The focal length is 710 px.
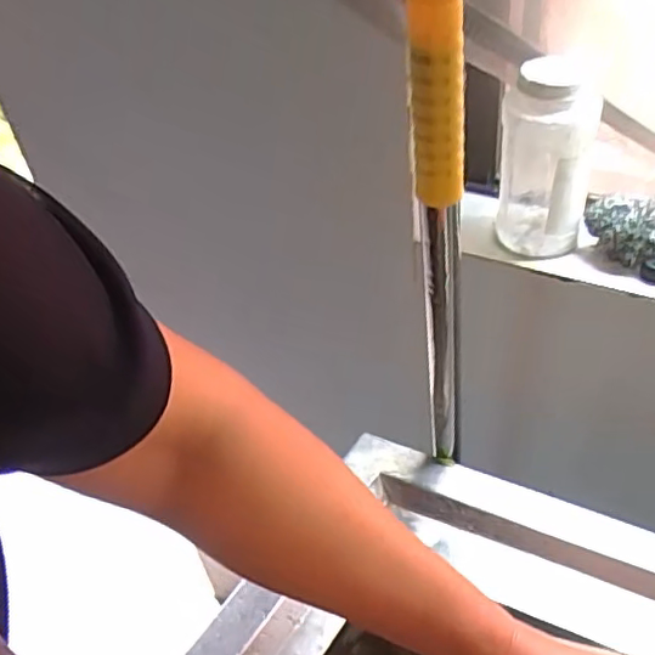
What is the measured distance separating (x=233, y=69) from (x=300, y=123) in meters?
0.07

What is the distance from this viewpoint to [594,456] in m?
0.66

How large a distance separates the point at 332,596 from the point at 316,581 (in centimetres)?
1.2

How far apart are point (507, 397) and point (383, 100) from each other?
291 millimetres

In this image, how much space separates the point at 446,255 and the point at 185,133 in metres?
0.44

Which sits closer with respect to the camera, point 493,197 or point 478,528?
point 478,528

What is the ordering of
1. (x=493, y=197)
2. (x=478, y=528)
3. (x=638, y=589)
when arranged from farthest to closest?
(x=493, y=197) → (x=478, y=528) → (x=638, y=589)

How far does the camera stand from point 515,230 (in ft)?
2.06

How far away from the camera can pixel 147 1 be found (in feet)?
2.29

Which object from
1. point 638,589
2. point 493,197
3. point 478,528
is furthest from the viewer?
point 493,197

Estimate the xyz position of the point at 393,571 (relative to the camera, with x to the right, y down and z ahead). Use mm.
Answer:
(33, 122, 337)

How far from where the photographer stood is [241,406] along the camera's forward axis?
13.14 inches

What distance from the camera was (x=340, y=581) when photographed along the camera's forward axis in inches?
13.41

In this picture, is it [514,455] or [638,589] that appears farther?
[514,455]

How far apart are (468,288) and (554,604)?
0.29m

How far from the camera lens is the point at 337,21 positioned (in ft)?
1.96

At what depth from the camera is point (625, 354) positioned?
596mm

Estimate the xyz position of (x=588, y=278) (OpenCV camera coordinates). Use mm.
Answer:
(221, -40, 589)

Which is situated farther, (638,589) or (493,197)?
(493,197)

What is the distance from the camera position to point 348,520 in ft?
1.11

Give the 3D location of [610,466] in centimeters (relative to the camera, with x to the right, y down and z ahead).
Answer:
(28.0, 13.5, 65.4)

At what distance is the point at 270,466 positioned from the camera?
0.33m

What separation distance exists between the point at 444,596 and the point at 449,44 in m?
0.27
